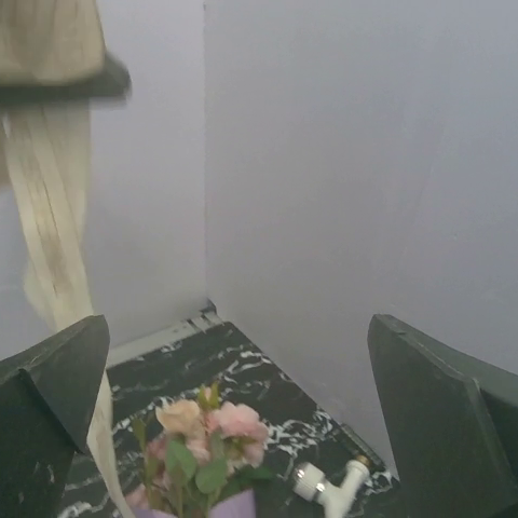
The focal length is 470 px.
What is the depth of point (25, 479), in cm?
9.2
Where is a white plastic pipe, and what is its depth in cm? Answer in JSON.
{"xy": [314, 488], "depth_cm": 54.2}
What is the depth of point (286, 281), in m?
0.69
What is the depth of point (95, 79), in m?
0.20
